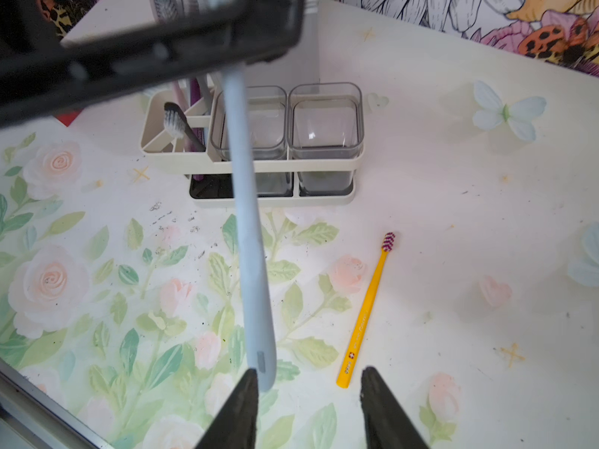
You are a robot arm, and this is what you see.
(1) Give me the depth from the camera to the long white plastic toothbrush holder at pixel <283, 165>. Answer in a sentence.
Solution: The depth is 263 mm.
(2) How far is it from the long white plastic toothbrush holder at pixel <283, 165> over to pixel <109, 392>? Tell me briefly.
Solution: Approximately 320 mm.
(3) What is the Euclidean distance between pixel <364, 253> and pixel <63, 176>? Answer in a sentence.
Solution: They're about 464 mm apart.
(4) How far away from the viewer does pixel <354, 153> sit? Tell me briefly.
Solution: Approximately 252 mm.
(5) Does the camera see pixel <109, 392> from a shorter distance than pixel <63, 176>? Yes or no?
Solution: Yes
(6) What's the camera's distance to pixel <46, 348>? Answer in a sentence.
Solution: Its depth is about 321 mm.
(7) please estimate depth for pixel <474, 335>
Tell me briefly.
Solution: 280 mm from the camera.
